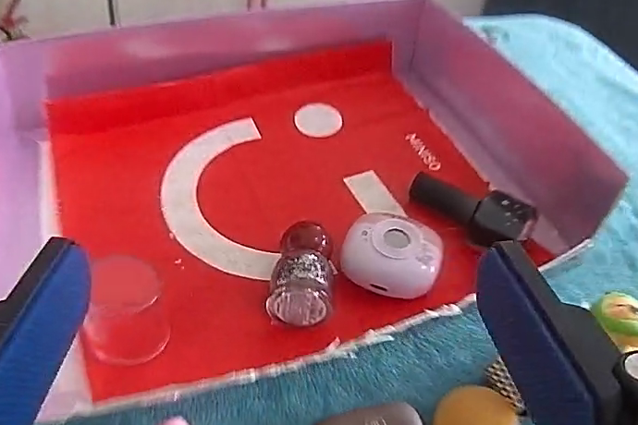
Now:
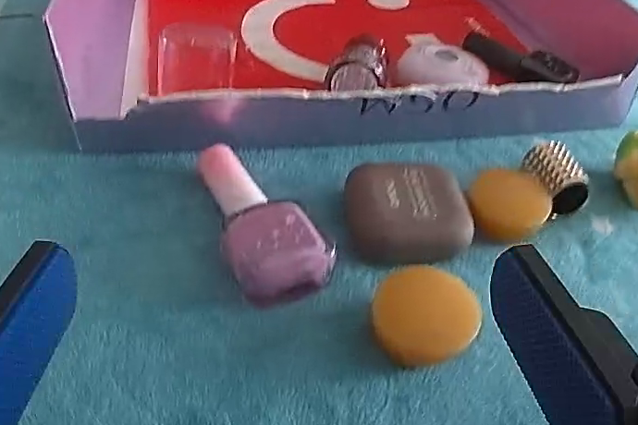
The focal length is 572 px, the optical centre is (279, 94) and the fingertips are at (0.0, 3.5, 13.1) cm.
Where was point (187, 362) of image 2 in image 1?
out of view
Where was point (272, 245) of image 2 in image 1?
out of view
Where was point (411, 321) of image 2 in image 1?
out of view
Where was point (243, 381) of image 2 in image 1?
out of view
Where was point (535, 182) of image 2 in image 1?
[499, 402]
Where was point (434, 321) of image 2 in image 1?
out of view
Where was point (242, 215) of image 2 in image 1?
out of view
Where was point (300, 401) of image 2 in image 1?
out of view
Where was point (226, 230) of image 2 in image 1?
out of view
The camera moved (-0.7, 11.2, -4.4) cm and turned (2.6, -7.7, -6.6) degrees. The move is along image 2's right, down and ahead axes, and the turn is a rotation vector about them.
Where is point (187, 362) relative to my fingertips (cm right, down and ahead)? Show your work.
In image 1: out of view, so can't triangulate
Depth by eye ≈ 16.7 cm
Right of the camera ≈ -3.0 cm
Down from the camera ≈ 8.6 cm
From the fingertips = (right, down, depth) - fingertips = (-3.0, 8.6, 16.7) - (0.0, 3.5, 13.1) = (-3.0, 5.1, 3.6) cm
Between the fingers? no
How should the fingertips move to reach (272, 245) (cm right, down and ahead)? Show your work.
In image 1: out of view, so can't triangulate
Depth by eye ≈ 19.1 cm
Right of the camera ≈ -0.3 cm
Down from the camera ≈ 5.2 cm
From the fingertips = (right, down, depth) - fingertips = (-0.3, 5.2, 19.1) - (0.0, 3.5, 13.1) = (-0.3, 1.7, 6.0) cm
Between the fingers? no
